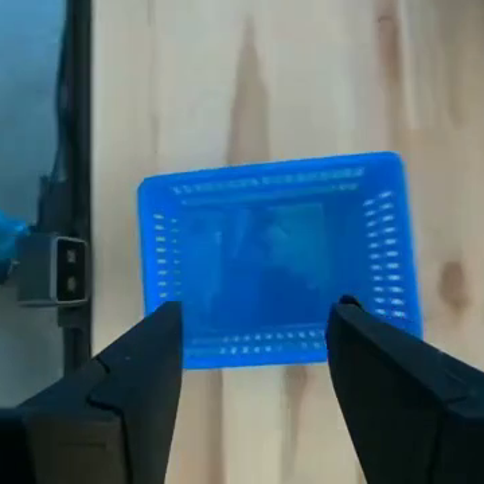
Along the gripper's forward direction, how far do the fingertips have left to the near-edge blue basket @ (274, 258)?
~17.9 cm.
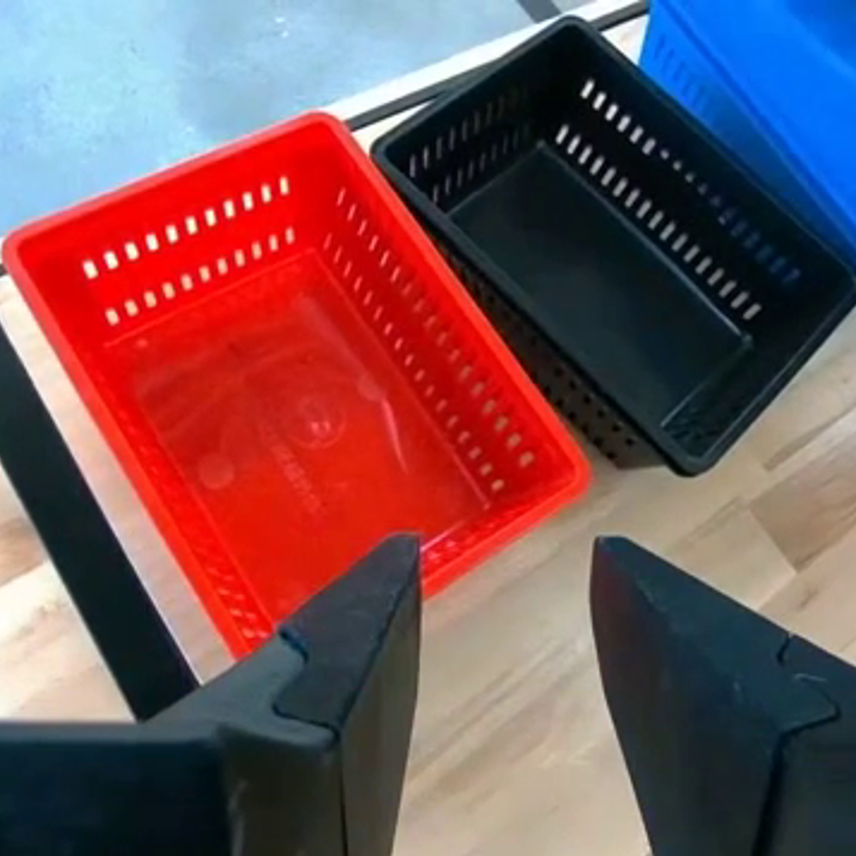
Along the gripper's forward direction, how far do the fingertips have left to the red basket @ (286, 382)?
~18.4 cm.
